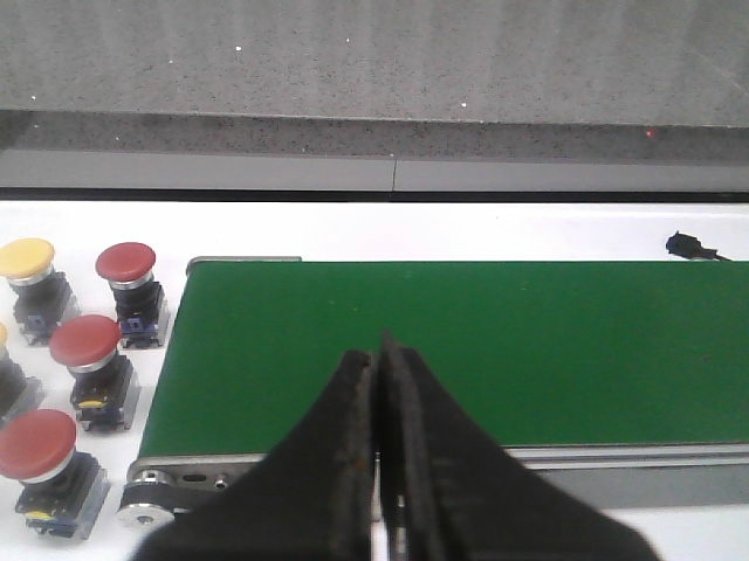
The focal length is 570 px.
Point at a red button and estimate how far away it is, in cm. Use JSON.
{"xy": [38, 438], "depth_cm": 29.6}
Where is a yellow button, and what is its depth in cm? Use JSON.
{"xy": [25, 257], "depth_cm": 39.2}
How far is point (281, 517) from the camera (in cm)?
6.1
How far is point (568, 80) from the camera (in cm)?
60.7
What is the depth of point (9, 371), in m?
0.362
